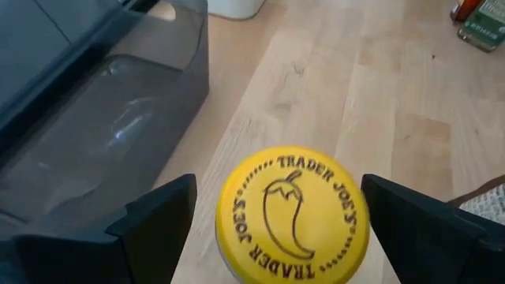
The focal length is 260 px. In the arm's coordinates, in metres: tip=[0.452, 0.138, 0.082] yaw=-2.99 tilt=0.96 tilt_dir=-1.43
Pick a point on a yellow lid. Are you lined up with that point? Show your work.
Yellow lid: at (292, 215)
Spot straight below the gripper: (278, 189)
Error right in the picture ~ 0.001 m
Error up in the picture ~ -0.020 m
Picture right, in the arm's axes = (cos(yaw), sin(yaw)) = (cos(-2.99), sin(-2.99)) = (-0.989, -0.151)
Picture up, in the arm's axes = (-sin(yaw), cos(yaw)) = (0.151, -0.989)
Move = error right * picture right + error up * picture up = 0.001 * (-0.989, -0.151) + (-0.020) * (0.151, -0.989) = (-0.004, 0.020) m
Goal = tip + move = (0.452, 0.138) + (-0.004, 0.020) = (0.448, 0.158) m
Distance to move = sqrt((-0.004)**2 + 0.020**2) = 0.02040 m
Lined up (within 0.02 m)? 0.02040 >= 0.02, so no
